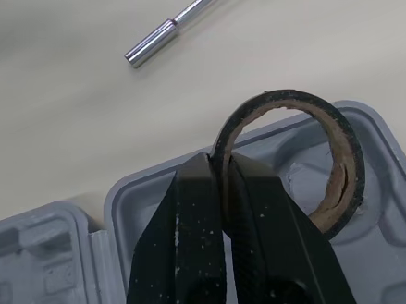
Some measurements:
Q: In the actual world, the surface at 103,7 is how far from the surface at 187,222?
A: Just about 196 mm.
Q: what's the gap in depth from the surface at 316,37 to the surface at 103,7
A: Estimated 40 mm.
Q: Range to the surface at 347,160?
A: It's 89 mm away.
Q: From where the camera is, is the surface at 142,72 the more distant one compared to the tape roll at 339,179? (Y/N)
A: Y
Q: How far is the surface at 58,132 from me, looking through this camera?
A: Looks like 197 mm.
